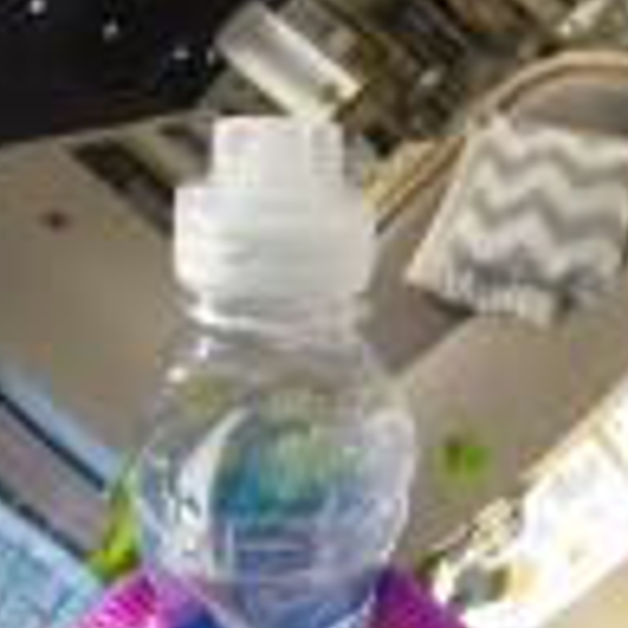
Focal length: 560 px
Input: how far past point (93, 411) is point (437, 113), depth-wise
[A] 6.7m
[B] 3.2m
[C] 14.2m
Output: B
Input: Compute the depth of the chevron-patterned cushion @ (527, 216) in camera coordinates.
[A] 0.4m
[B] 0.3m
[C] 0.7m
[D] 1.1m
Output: D
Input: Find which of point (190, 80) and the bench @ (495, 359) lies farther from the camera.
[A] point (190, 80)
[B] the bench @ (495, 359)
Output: A
